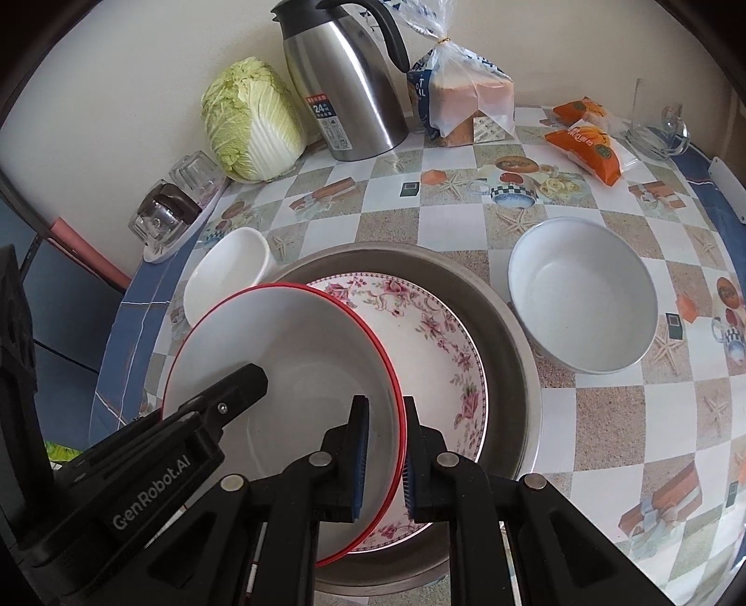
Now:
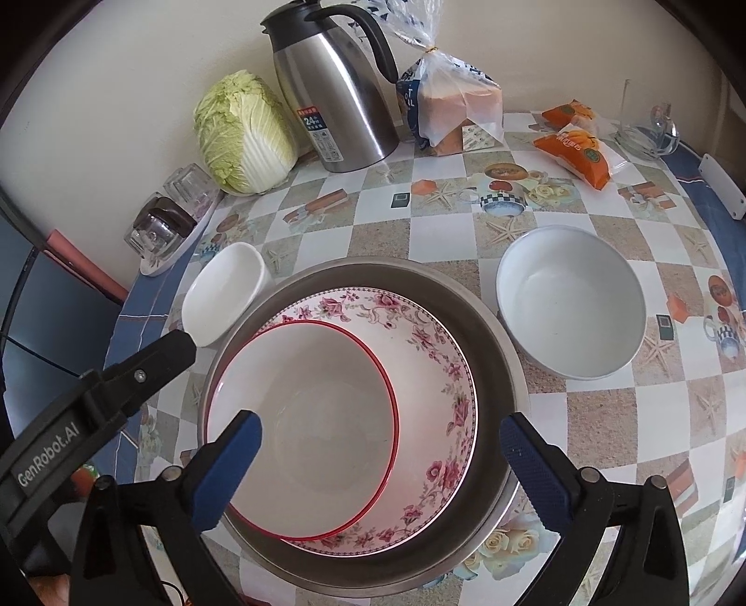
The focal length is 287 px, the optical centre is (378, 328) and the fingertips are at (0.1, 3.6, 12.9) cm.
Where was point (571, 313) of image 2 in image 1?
[583, 307]
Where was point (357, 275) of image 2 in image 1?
[365, 261]
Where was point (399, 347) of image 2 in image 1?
[407, 336]
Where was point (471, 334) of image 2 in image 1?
[482, 324]
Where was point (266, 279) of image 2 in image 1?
[271, 264]
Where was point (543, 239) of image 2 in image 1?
[556, 231]
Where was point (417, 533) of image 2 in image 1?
[421, 530]
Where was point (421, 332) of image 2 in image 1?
[430, 320]
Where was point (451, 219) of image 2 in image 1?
[461, 209]
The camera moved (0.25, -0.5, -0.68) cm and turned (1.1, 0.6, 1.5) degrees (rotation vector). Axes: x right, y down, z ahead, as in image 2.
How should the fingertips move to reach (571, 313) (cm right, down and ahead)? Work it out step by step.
Same point in image 1: (583, 307)
Lens distortion: too large to triangulate
Depth ≈ 18.4 cm
Right of the camera ≈ 14.9 cm
Down from the camera ≈ -1.2 cm
From the fingertips = (right, down, depth) - fingertips = (14.9, -1.2, 18.4) - (0.1, 3.6, 12.9) = (14.8, -4.8, 5.5) cm
If I closed now, would that point be between the fingertips? no
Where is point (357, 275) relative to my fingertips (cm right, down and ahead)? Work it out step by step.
Same point in image 1: (365, 261)
Lens distortion: small
Without the rotation = (365, 261) rotated by (-1.1, -0.6, -1.5) degrees = (360, 267)
Parallax in y = 267 - 275 = -8 px, too small to triangulate
Depth ≈ 21.1 cm
Right of the camera = (x - centre x) · depth / focal length = (357 - 378) · 21.1 / 287 = -1.5 cm
Down from the camera = (y - centre y) · depth / focal length = (275 - 328) · 21.1 / 287 = -3.9 cm
From the fingertips = (right, down, depth) - fingertips = (-1.5, -3.9, 21.1) - (0.1, 3.6, 12.9) = (-1.6, -7.5, 8.2) cm
If I closed now, would that point be between the fingertips? no
